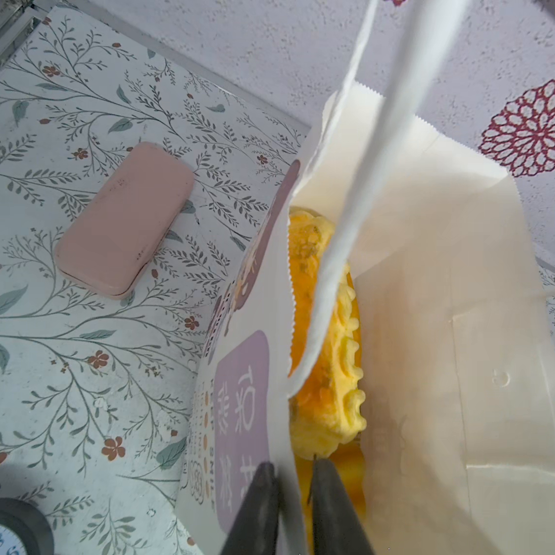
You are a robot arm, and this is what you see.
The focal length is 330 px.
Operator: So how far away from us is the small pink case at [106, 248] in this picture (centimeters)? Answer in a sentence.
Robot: Relative to the camera, the small pink case at [106, 248] sits at a depth of 31.5 centimeters.
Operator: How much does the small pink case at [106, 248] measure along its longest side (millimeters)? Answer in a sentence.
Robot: A ruler laid along the small pink case at [106, 248] would read about 162 millimeters.
